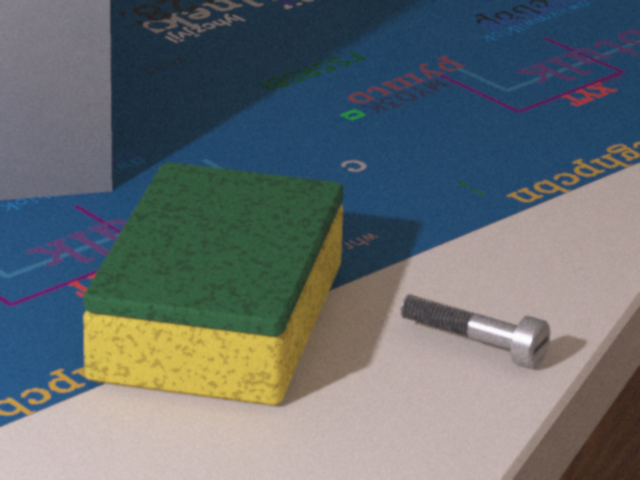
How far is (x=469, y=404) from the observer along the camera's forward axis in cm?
77.0

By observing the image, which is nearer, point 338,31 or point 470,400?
point 470,400

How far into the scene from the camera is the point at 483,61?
0.99 m

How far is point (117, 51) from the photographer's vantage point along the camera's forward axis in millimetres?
988

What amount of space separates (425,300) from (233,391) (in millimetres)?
74

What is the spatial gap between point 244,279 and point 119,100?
0.644ft

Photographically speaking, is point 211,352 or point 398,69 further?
point 398,69

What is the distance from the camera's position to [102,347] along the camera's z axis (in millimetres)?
766

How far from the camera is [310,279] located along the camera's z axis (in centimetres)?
78.8

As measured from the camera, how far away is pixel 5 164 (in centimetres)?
87.1

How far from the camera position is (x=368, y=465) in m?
0.74

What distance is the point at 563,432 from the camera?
30.65 inches

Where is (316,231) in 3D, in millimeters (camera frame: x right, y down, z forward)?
(-1, -3, 799)

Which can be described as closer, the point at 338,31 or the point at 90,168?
the point at 90,168

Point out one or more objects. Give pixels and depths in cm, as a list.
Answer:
- bolt (484, 328): 79.0 cm

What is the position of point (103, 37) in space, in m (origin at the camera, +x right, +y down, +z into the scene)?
(-0.072, -0.067, 0.857)

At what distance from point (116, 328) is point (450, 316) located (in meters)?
0.11

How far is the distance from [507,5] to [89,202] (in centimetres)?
23.7
